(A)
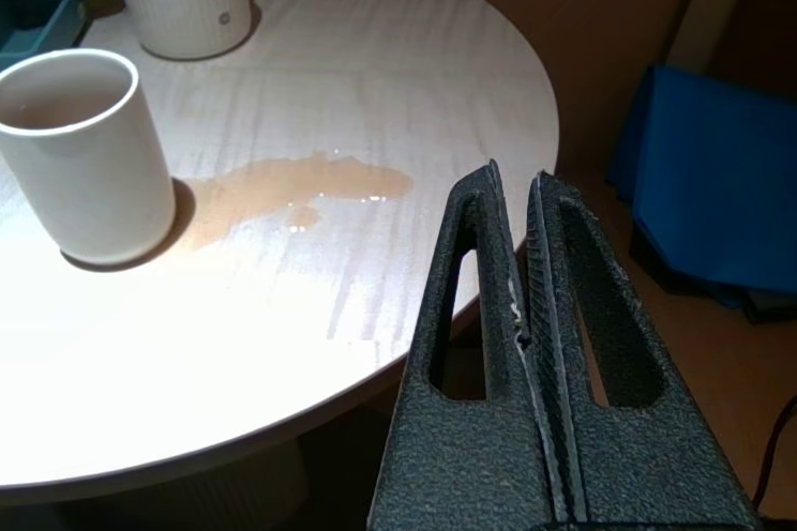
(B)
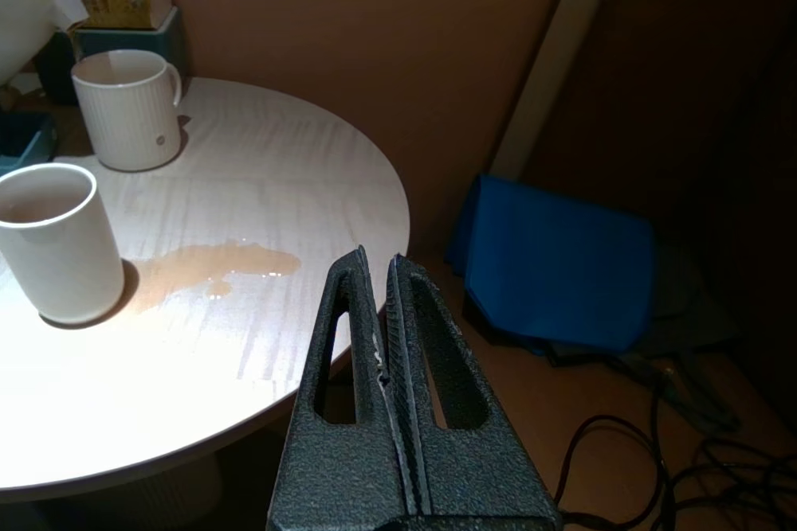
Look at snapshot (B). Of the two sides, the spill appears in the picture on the left.
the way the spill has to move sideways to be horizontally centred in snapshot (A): right.
